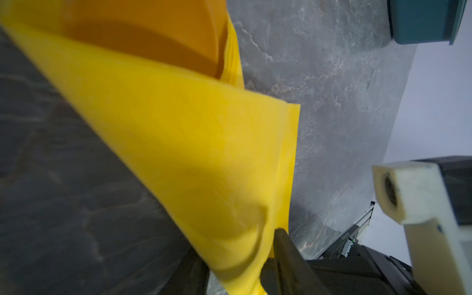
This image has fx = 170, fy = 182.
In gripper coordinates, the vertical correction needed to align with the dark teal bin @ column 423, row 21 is 12.6 cm up.
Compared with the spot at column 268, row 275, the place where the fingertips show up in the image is higher.
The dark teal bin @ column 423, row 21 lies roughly 32.8 cm from the fingertips.
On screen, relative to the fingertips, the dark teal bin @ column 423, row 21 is higher.
